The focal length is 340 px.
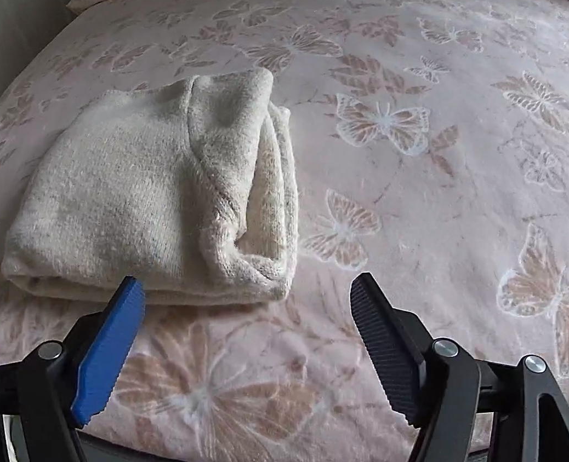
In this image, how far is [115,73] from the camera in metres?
0.457

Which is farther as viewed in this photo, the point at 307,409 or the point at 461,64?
the point at 461,64

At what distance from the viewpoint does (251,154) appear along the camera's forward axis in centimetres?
24.4

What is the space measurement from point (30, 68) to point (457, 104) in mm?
844

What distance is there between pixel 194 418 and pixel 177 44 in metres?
0.541

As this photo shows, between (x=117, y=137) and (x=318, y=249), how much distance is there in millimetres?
202

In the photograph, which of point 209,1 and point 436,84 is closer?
point 436,84

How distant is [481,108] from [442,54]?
0.129m

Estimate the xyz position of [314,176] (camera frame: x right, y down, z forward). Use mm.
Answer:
(28, -50, 310)

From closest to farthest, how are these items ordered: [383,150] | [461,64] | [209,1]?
[383,150]
[461,64]
[209,1]

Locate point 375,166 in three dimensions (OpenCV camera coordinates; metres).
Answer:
(0.088, -0.060, 0.312)

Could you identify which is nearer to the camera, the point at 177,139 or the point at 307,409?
the point at 307,409

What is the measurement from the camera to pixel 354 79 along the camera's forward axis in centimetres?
38.7

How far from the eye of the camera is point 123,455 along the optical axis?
0.211 metres

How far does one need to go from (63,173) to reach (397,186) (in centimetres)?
29.9

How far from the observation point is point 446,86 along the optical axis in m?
0.370

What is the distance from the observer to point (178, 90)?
0.311 meters

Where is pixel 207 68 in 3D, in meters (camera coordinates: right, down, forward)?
(-0.106, -0.229, 0.429)

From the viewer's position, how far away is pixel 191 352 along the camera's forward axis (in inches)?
9.13

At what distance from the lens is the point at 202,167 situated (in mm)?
245

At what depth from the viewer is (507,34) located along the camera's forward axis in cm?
45.2

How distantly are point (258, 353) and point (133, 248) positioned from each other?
0.115m

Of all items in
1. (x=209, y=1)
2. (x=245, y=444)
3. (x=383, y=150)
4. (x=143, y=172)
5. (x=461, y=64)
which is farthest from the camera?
(x=209, y=1)
